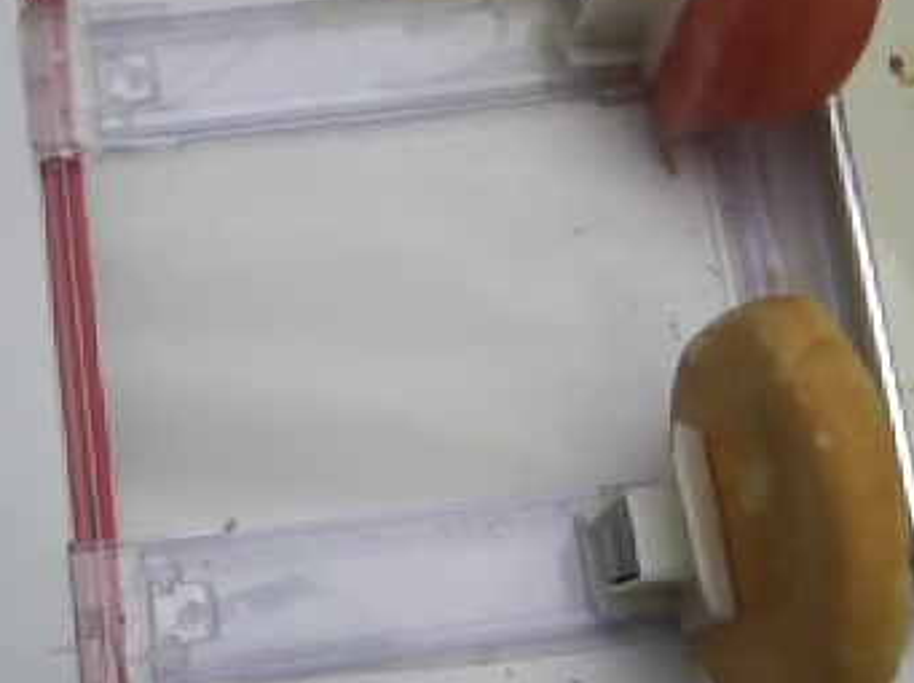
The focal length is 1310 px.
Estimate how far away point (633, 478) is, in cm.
31.6
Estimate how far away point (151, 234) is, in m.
0.33
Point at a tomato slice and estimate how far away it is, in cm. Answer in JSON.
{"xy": [781, 12], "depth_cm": 28.5}
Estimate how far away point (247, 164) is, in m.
0.33
